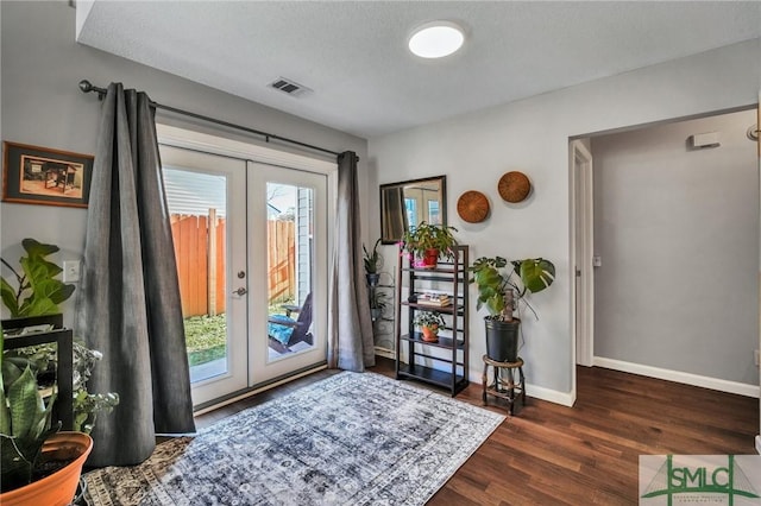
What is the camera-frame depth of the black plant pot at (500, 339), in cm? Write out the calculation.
Edges: (501, 319), (502, 362)
Actual size parallel to the image plane ≈ 32.7 cm
Apparent size = sqrt((502 - 501)^2 + (362 - 319)^2) = 43 px
Focal length ≈ 340 px
Depth = focal length * actual size / apparent size = 340 * 32.7 / 43 = 258.6 cm
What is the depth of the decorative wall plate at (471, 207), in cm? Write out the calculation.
Edges: (456, 207), (490, 207)
Actual size parallel to the image plane ≈ 30.0 cm
Apparent size = 490 - 456 = 34 px
Depth = focal length * actual size / apparent size = 340 * 30.0 / 34 = 300.0 cm
